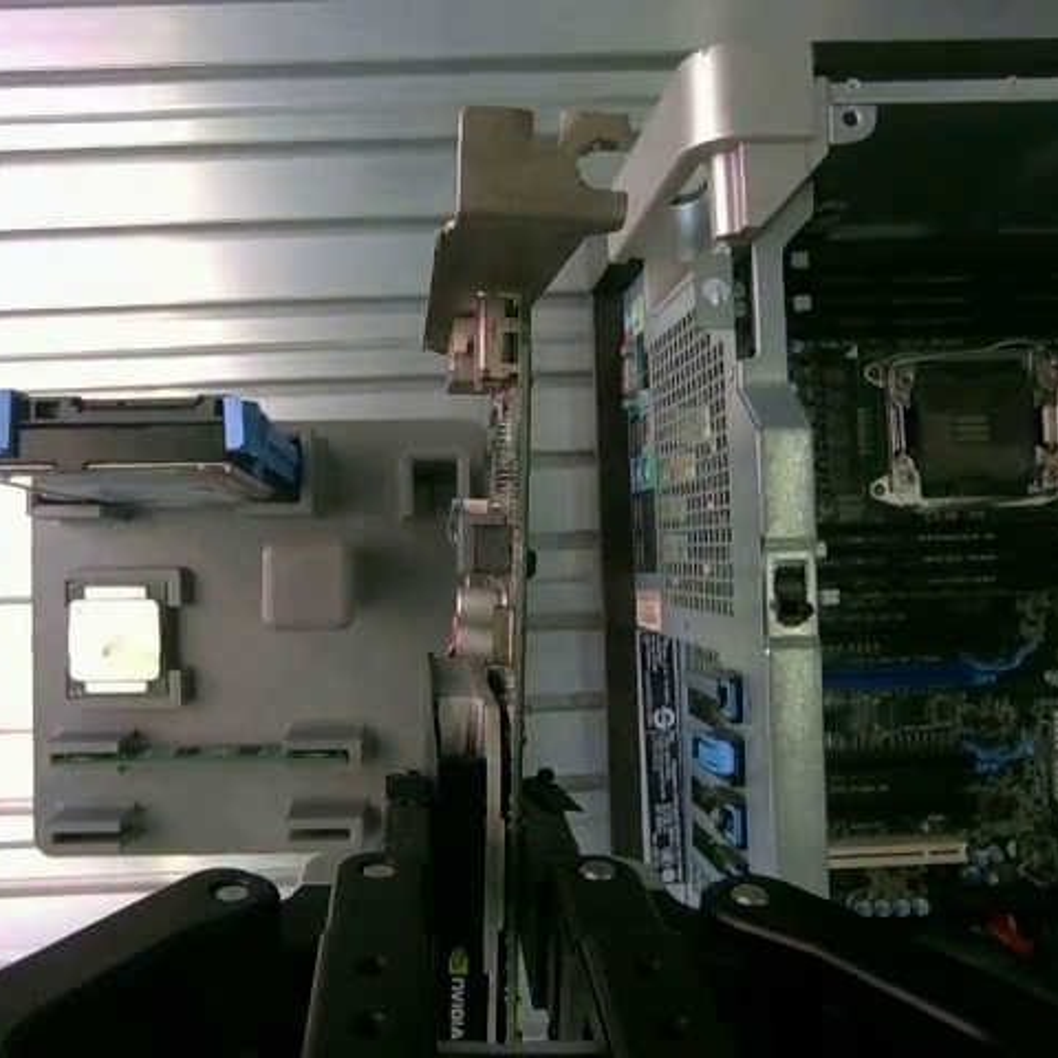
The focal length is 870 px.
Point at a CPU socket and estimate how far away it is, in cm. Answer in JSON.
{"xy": [979, 419], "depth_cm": 41.1}
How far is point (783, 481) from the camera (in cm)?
26.0
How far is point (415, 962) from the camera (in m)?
0.085
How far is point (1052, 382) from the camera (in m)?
0.408
